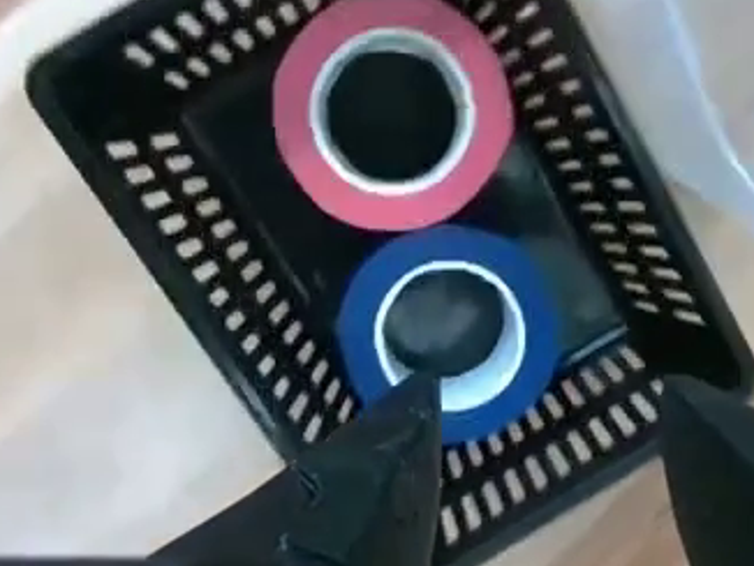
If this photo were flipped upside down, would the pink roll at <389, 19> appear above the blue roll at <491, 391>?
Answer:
no
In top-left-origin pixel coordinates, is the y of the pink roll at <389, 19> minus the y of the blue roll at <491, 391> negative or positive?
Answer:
negative
